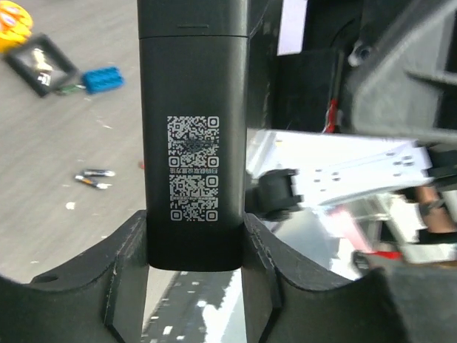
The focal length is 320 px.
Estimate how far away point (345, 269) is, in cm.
89.0
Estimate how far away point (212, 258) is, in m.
0.13
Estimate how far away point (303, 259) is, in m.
0.09
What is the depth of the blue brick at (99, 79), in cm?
52.0
